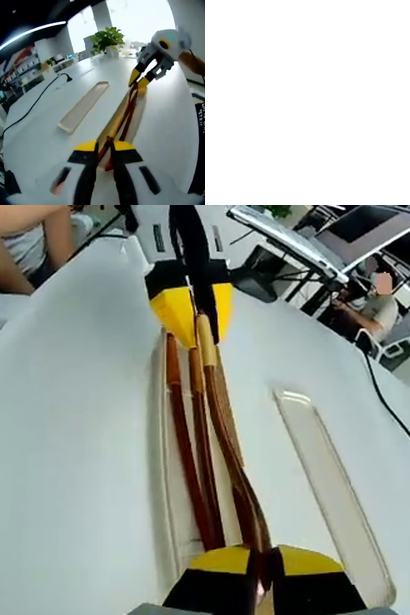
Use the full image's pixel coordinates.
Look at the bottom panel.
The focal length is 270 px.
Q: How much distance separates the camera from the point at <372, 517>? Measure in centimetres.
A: It's roughly 21.5 cm from the lens.
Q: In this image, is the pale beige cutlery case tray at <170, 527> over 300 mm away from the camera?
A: no
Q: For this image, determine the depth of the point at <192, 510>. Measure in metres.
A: 0.151 m.
